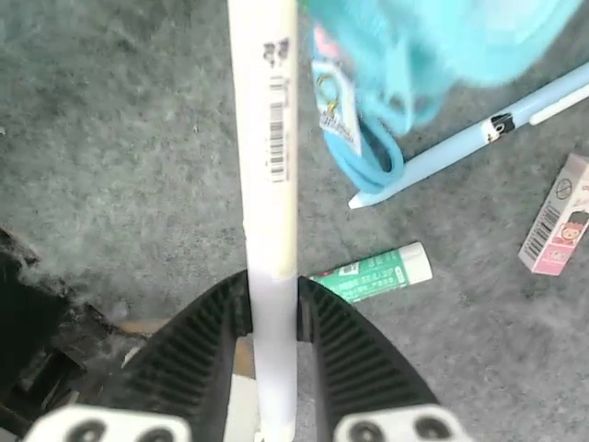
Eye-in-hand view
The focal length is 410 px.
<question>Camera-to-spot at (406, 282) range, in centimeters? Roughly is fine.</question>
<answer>It's about 21 cm away.</answer>
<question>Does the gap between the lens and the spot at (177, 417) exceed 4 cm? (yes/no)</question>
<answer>yes</answer>
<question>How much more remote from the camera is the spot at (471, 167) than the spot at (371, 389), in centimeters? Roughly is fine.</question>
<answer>About 11 cm.</answer>
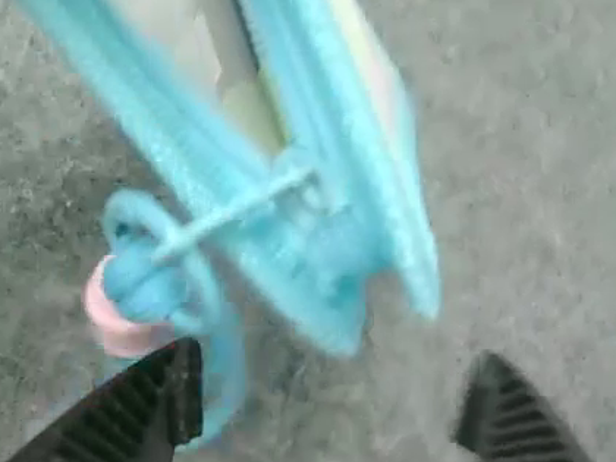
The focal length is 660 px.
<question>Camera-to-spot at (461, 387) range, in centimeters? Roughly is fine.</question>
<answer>It's about 27 cm away.</answer>
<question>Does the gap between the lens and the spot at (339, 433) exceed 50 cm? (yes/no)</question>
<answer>no</answer>
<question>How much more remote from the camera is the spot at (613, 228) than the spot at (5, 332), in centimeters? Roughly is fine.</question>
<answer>About 13 cm.</answer>
